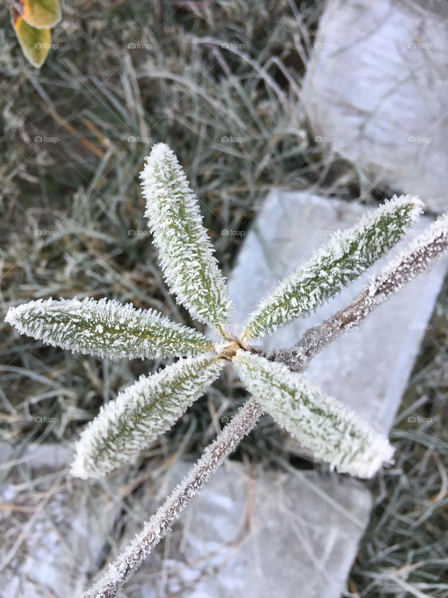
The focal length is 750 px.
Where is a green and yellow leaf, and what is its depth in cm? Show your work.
Position in the image: (32, 40)
Edges: (14, 10), (44, 61)
Apparent size = √((44 − 14)² + (61 − 10)²) = 59 px
Physical size ≈ 2.0 cm
Distance from the camera = focal length × physical size / apparent size = 750 × 2.0 / 59 = 25.4 cm
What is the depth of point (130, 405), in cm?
16.8
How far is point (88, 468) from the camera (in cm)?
16.5
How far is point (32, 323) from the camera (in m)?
0.164
